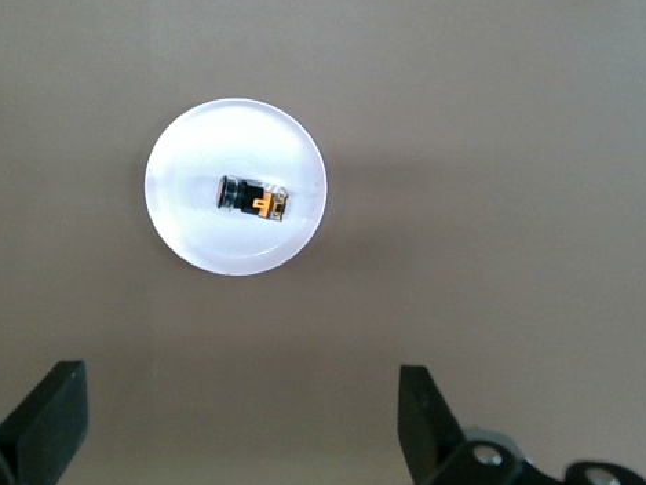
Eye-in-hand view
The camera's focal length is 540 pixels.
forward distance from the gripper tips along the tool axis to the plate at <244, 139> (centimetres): 39.5
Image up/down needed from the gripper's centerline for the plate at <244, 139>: up
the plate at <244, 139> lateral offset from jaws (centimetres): left by 2.5
